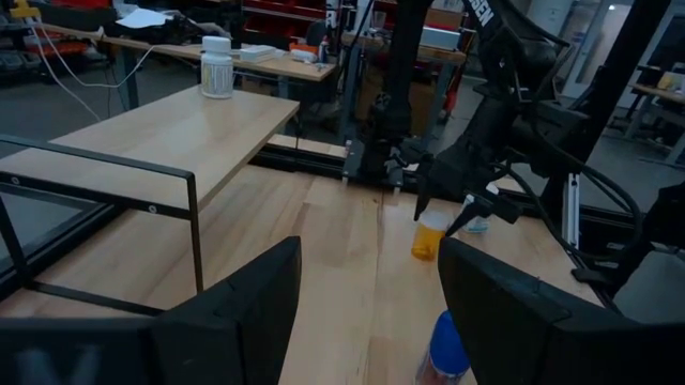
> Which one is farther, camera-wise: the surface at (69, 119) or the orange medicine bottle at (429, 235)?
The surface at (69, 119), it's more distant.
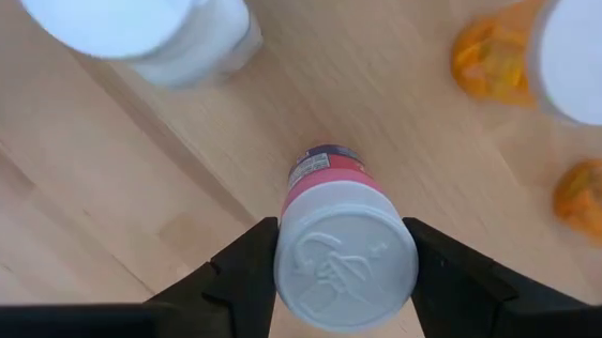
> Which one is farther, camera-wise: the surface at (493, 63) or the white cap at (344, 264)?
The surface at (493, 63), it's more distant.
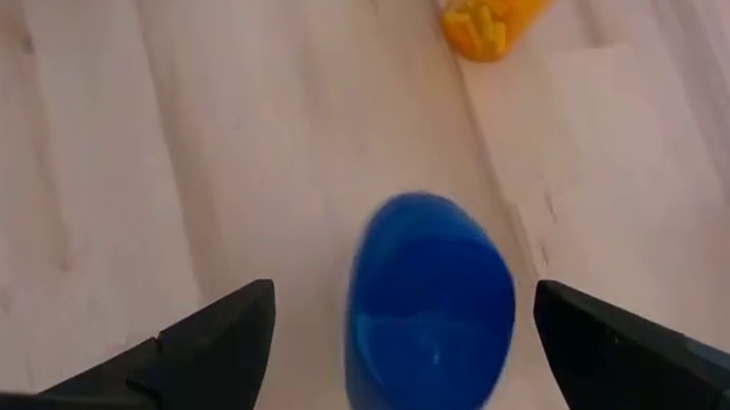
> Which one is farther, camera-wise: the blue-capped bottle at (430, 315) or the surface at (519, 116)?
The surface at (519, 116), it's more distant.
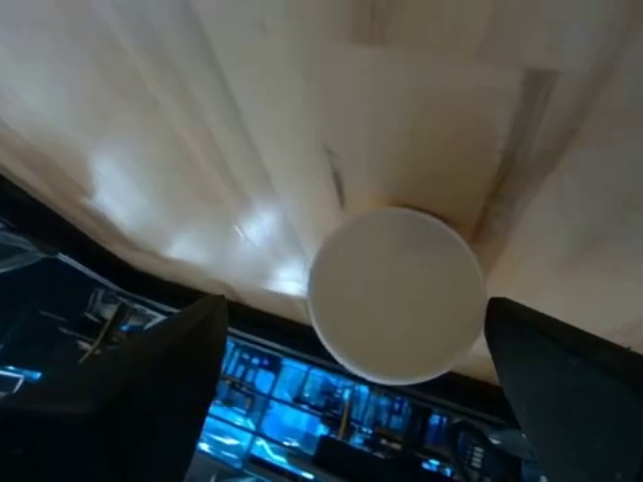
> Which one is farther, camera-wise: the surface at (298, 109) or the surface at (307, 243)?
The surface at (307, 243), it's more distant.
